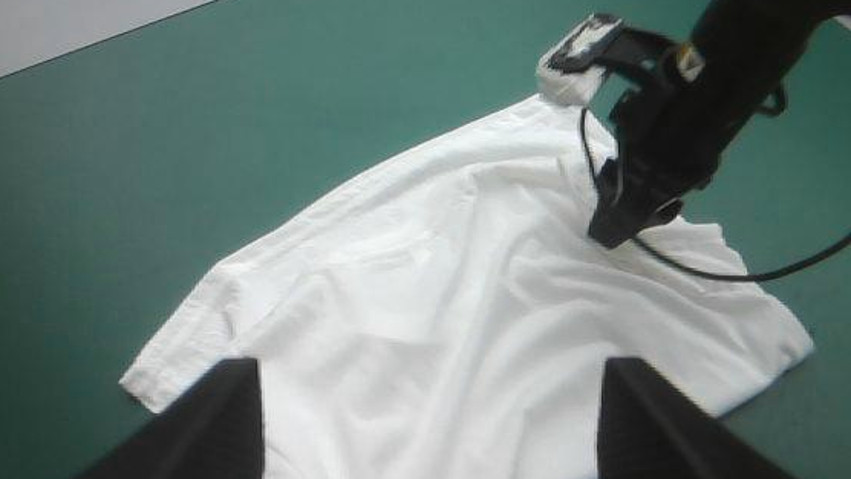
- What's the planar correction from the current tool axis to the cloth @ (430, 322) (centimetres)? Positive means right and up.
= [0.2, -19.9]
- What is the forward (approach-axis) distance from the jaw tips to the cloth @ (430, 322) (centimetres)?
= 38.6
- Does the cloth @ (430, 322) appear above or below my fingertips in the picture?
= above
